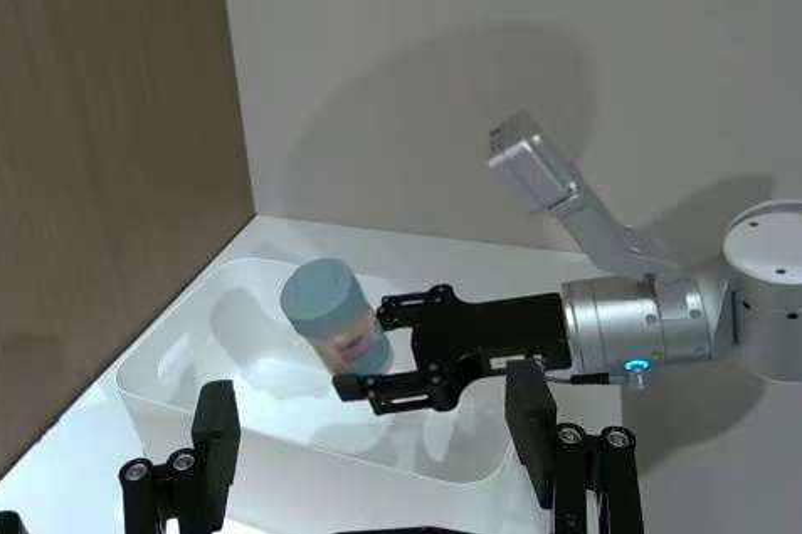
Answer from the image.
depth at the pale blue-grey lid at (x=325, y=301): 40.4 cm
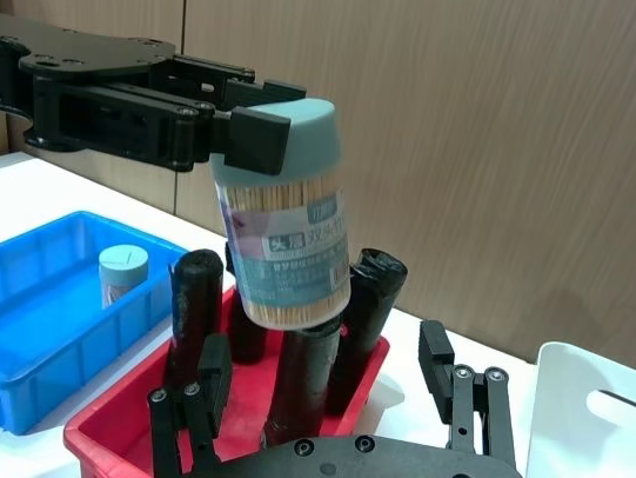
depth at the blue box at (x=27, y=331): 47.9 cm
